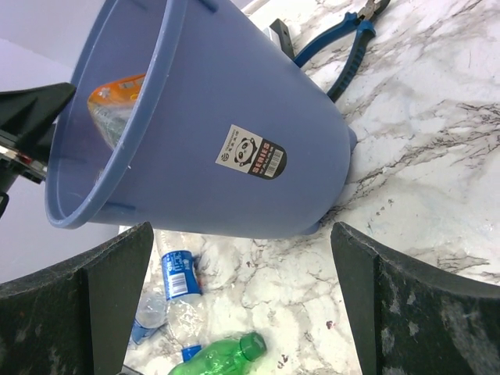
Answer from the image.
* **the blue bin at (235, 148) offset from the fingertips along pointing direction (cm):** 8.6
* **the green bottle side relative to gripper (left/right):** left
* **the green bottle ahead of fingertips along the tool axis (cm):** 0.7
* **the blue bin lateral offset from jaws (cm; positive means right):** -0.6
